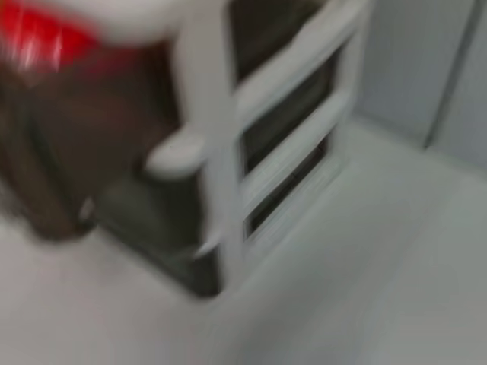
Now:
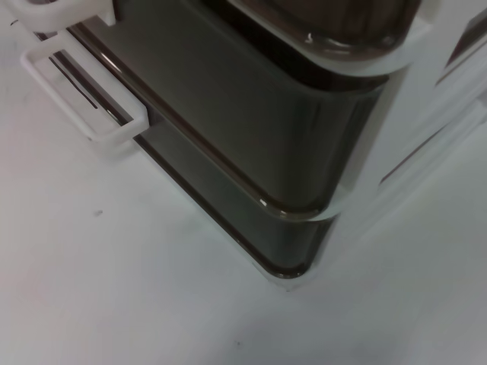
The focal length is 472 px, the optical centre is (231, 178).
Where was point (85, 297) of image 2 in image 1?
[63, 323]
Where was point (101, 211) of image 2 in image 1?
[70, 257]
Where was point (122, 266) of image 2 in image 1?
[89, 296]
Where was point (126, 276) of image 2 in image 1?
[93, 303]
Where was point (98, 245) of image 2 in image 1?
[70, 282]
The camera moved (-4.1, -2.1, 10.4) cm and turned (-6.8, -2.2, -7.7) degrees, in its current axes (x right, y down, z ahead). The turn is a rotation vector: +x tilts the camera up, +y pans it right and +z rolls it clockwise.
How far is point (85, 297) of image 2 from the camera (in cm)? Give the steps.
Match in image 1: (63, 323)
Lens distortion: small
With the camera's turn undone = (63, 323) rotated by (6.8, 2.2, 7.7) degrees = (74, 241)
Parallax in y = 241 - 297 = -56 px
Pixels from centre = 241 - 178 = 63 px
Depth = (focal length · move down - pixels from centre · move ahead) / parallax = (472 · (-2.1) - 63 · 10.4) / (-56) = (-991.2 - 655.2) / (-56) = -1646.4 / (-56) = 29.4 cm
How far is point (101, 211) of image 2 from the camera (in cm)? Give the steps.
Match in image 1: (70, 257)
Lens distortion: small
With the camera's turn undone = (70, 257) rotated by (6.8, 2.2, 7.7) degrees = (86, 179)
Parallax in y = 179 - 211 = -32 px
Pixels from centre = 179 - 178 = 1 px
Depth = (focal length · move down - pixels from centre · move ahead) / parallax = (472 · (-2.1) - 1 · 10.4) / (-32) = (-991.2 - 10.4) / (-32) = -1001.6 / (-32) = 31.3 cm
